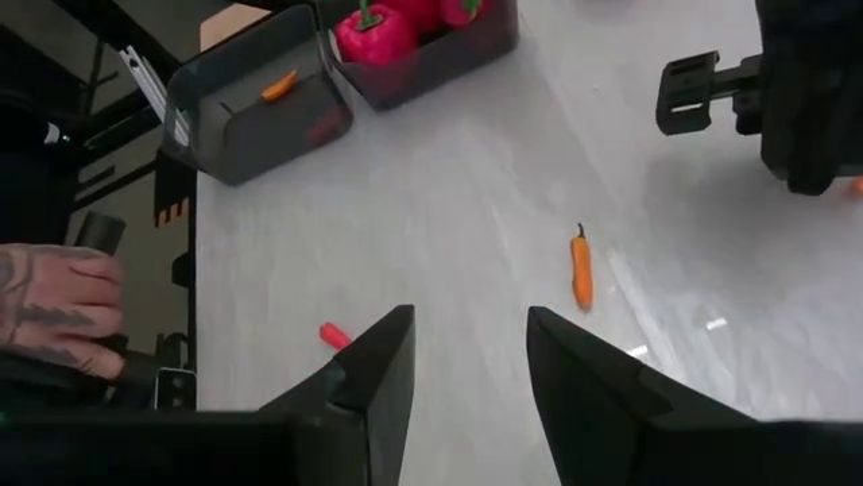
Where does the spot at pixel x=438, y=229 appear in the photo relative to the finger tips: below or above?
The spot at pixel x=438, y=229 appears above the finger tips in the photo.
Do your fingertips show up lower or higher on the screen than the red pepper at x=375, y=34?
In the image, the fingertips appear lower than the red pepper at x=375, y=34.
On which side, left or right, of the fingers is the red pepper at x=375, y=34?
Pretty sure it's left.
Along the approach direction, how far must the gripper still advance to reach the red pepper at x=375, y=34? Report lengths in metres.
The red pepper at x=375, y=34: 0.368 metres.
